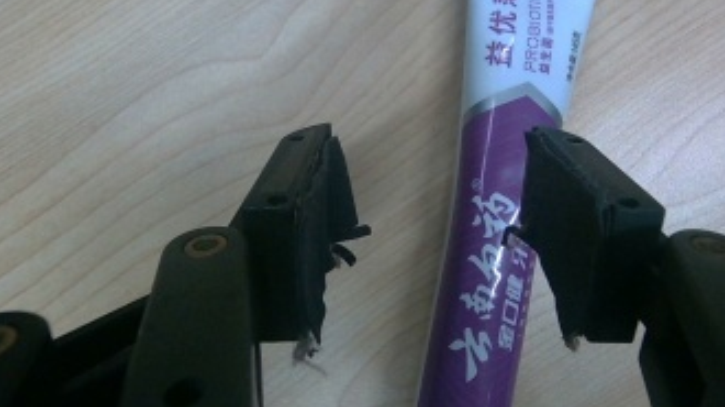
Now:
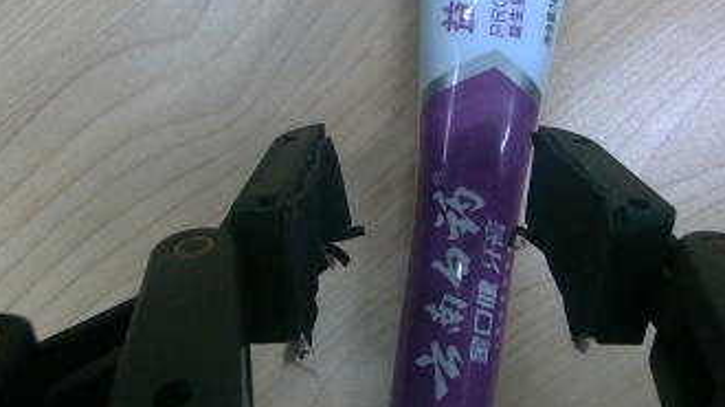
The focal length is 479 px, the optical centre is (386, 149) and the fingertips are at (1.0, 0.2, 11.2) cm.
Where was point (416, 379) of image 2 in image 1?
[447, 364]
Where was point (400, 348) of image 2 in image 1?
[434, 335]
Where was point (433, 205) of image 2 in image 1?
[472, 207]
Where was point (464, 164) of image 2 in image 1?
[499, 174]
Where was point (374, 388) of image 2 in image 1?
[399, 383]
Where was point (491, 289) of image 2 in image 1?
[517, 283]
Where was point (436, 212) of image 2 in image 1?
[474, 213]
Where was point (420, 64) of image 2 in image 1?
[463, 92]
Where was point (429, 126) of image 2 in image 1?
[470, 141]
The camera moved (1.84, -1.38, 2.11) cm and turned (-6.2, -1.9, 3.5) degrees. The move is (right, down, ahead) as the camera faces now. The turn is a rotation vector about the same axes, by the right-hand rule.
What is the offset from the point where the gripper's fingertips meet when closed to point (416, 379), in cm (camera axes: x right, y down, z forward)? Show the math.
Match in image 1: (447, 364)
Lens distortion: small
Corrected for the turn = (447, 364) rotated by (6.2, 1.9, -3.5) degrees = (471, 301)
Shift in y = 301 - 379 = -78 px
Pixels from centre = 301 - 149 = 152 px
Depth = (focal length · move down - pixels from centre · move ahead) / shift = (479 · (-1.38) - 152 · 2.11) / (-78) = (-661.02 - 320.72) / (-78) = -981.74 / (-78) = 12.6 cm
Right of the camera = (x - centre x) · depth / focal length = (416 - 386) · 12.6 / 479 = 0.8 cm
Down from the camera = (y - centre y) · depth / focal length = (379 - 149) · 12.6 / 479 = 6.1 cm
From the fingertips = (right, down, depth) - fingertips = (0.8, 6.1, 12.6) - (1.0, 0.2, 11.2) = (-0.2, 5.9, 1.4) cm
Would the fingertips close on that exact spot? no
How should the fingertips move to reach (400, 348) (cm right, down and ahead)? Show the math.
Match in image 1: (434, 335)
Lens distortion: small
Corrected for the turn = (434, 335) rotated by (6.2, 1.9, -3.5) degrees = (458, 275)
Shift in y = 275 - 348 = -73 px
Pixels from centre = 275 - 149 = 126 px
Depth = (focal length · move down - pixels from centre · move ahead) / shift = (479 · (-1.38) - 126 · 2.11) / (-73) = (-661.02 - 265.86) / (-73) = -926.88 / (-73) = 12.7 cm
Right of the camera = (x - centre x) · depth / focal length = (400 - 386) · 12.7 / 479 = 0.4 cm
Down from the camera = (y - centre y) · depth / focal length = (348 - 149) · 12.7 / 479 = 5.3 cm
From the fingertips = (right, down, depth) - fingertips = (0.4, 5.3, 12.7) - (1.0, 0.2, 11.2) = (-0.6, 5.1, 1.5) cm
Would the fingertips close on that exact spot? no
